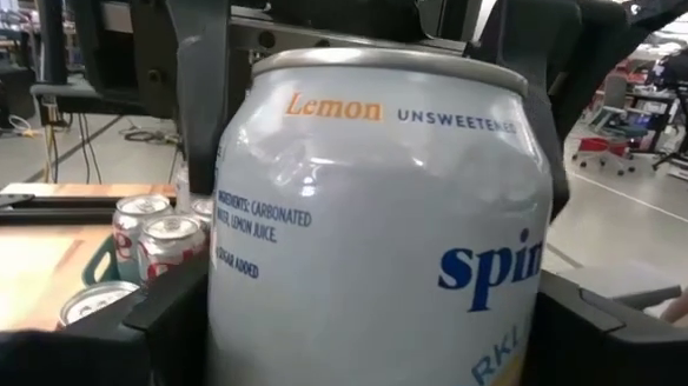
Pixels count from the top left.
[request] Looking at this wrist camera image, in which direction, left or right, would the silver can at (139, 207) have to be shifted to sit in line with the gripper?
[reply] Right.
[request] Should the gripper go down or up in the frame to widen its gap from the white can at (383, 195)?
[reply] Down.
[request] Which horizontal direction in the frame leads the silver can at (139, 207) to the white can at (383, 195)?
[reply] Right.
